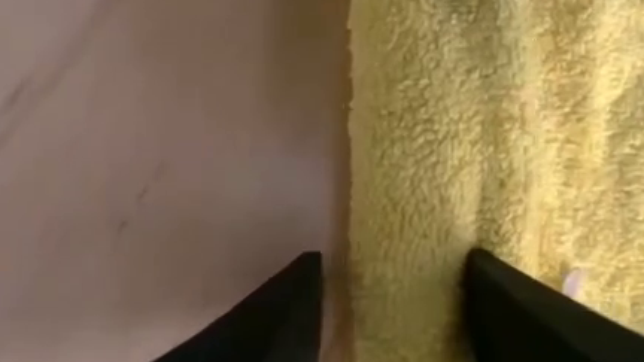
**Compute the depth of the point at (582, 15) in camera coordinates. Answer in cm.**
roughly 12 centimetres

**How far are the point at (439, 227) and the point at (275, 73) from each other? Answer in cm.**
roughly 5 centimetres

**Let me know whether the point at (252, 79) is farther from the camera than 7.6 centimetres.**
yes

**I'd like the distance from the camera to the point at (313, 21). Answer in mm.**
roughly 109 millimetres

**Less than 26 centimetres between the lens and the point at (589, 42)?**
yes

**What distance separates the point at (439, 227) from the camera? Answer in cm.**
roughly 11 centimetres

